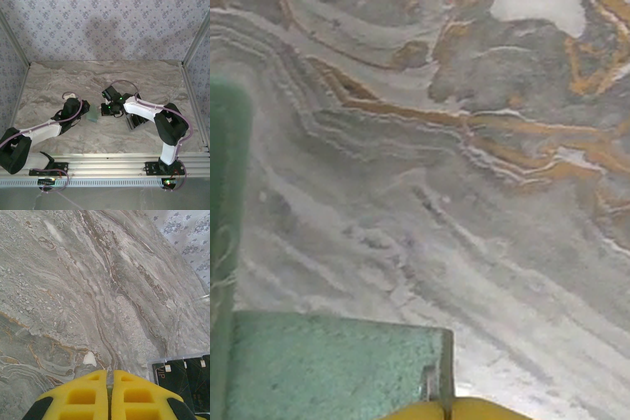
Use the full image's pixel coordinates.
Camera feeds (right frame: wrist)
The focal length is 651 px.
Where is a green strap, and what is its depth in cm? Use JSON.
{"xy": [332, 374], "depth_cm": 10.2}
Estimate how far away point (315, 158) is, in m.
0.168
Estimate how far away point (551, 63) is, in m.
0.143
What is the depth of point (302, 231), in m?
0.172
